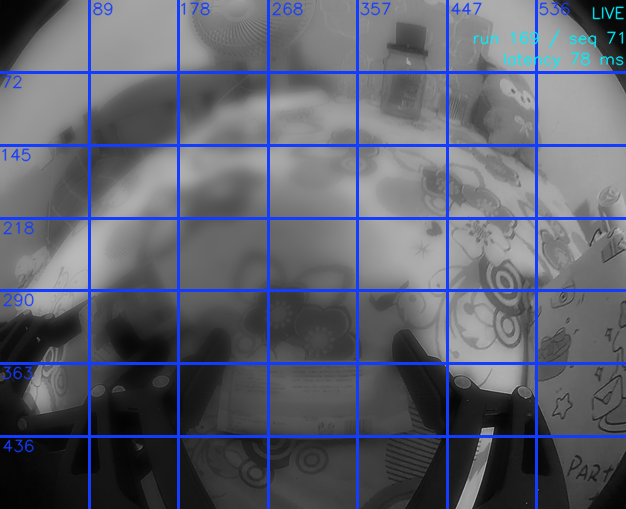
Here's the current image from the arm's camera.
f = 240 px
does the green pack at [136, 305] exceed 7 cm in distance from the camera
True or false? true
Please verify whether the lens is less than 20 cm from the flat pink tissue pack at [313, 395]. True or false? true
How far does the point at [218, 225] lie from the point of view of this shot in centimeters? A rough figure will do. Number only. 18
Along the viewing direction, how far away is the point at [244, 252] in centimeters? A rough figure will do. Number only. 16
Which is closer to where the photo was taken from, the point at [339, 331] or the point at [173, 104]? point at [339, 331]
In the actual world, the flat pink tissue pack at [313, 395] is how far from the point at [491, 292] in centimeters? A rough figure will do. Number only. 14
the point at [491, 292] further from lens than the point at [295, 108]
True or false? false
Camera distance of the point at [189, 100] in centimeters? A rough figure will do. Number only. 51
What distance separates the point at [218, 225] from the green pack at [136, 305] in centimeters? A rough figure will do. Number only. 10
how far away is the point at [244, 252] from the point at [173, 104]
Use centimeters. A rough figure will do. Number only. 75
